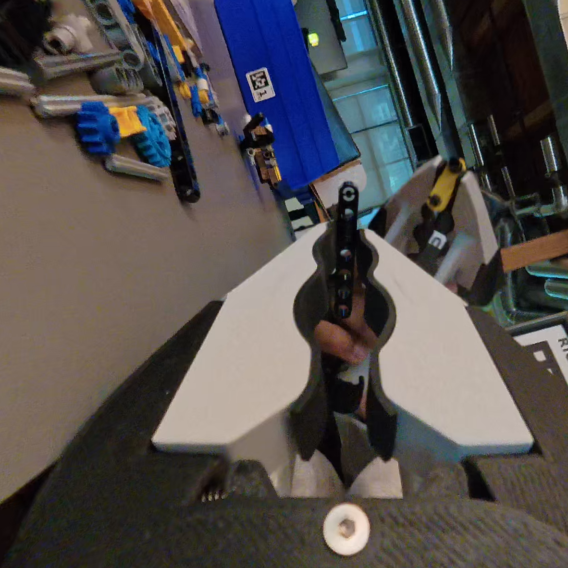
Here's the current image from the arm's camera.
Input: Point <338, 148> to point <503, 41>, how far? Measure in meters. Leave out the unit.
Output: 4.473
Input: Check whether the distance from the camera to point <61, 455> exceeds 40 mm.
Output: Yes.
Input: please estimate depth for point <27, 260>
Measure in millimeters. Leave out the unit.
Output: 83
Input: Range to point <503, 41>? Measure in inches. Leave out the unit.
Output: 141.4
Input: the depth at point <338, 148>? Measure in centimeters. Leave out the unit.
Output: 56.4
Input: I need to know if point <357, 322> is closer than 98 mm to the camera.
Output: No.
